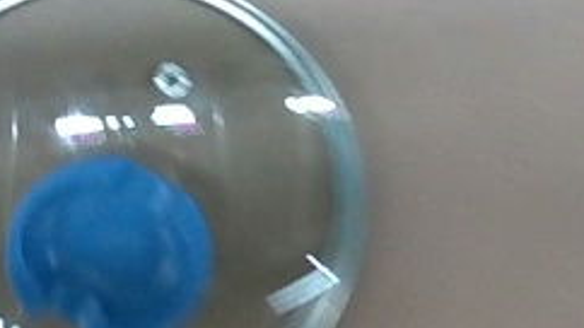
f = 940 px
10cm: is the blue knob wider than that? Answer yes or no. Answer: no
